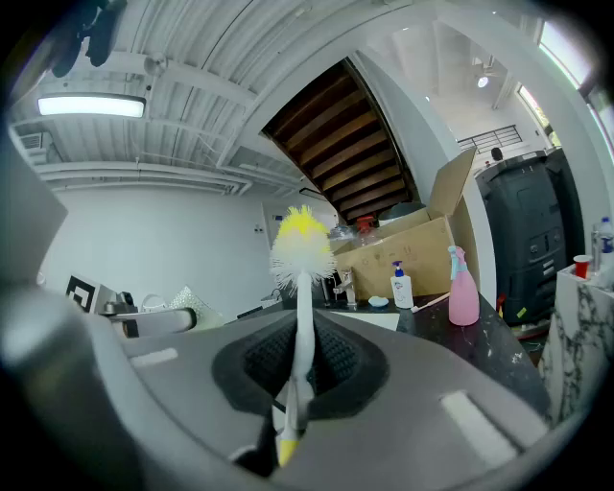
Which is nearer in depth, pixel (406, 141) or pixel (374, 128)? pixel (406, 141)
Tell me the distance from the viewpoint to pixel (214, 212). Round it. 2.2 m
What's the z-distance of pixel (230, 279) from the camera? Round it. 2.1 m
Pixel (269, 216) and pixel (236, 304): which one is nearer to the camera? pixel (236, 304)
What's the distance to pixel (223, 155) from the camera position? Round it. 1.6 m
